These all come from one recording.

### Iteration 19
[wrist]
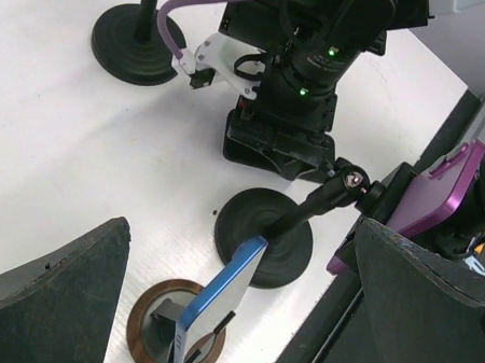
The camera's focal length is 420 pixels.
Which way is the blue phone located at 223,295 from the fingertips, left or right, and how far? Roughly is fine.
Roughly 11 mm to the left for the blue phone located at 223,295.

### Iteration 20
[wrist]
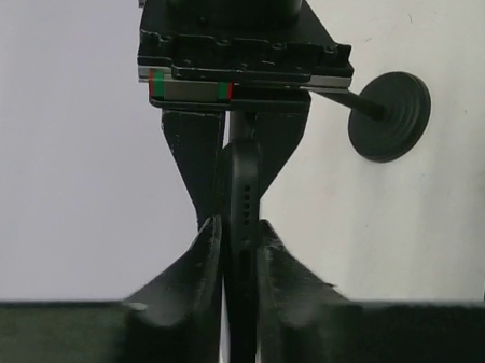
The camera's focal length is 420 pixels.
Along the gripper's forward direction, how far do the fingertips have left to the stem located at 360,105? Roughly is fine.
290 mm ahead.
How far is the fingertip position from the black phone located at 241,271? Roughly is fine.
I'd put it at 27 mm.
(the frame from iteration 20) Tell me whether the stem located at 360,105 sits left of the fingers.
Nope.
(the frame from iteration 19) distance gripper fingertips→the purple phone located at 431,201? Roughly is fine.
roughly 150 mm
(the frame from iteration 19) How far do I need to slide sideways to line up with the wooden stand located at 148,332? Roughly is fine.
My estimate is 87 mm to the left.
